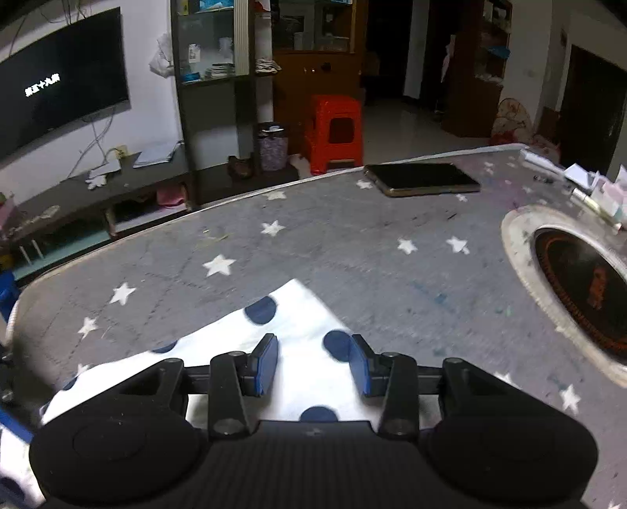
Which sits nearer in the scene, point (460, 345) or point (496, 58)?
point (460, 345)

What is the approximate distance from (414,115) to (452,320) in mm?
4289

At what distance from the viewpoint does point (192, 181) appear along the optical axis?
1305 millimetres

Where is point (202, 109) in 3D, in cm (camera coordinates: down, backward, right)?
(-96.9, -146.0, -66.1)

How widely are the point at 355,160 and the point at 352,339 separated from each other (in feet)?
6.39

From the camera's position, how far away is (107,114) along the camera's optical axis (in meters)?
1.23

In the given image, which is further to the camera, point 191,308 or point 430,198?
point 430,198

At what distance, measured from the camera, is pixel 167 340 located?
0.18 m

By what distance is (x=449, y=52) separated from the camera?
8.466ft

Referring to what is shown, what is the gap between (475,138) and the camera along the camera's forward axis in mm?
3094

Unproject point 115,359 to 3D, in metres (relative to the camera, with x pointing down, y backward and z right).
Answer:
(0.061, -0.161, -0.136)

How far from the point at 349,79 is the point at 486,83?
7.561ft

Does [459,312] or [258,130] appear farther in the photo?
[258,130]

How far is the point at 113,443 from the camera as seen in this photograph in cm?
4.1

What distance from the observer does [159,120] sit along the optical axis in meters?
1.41

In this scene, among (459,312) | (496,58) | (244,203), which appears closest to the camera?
(459,312)

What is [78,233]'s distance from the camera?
1230 millimetres

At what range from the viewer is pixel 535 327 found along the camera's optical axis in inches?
7.47

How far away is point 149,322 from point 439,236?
10.70 inches

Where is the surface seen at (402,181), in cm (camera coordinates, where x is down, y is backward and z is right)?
(-11.1, -34.0, 11.2)

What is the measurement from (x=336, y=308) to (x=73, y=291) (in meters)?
0.24

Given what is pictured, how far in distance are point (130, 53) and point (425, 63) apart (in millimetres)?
4200

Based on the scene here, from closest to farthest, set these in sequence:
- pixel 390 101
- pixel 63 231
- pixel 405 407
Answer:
pixel 405 407 → pixel 63 231 → pixel 390 101
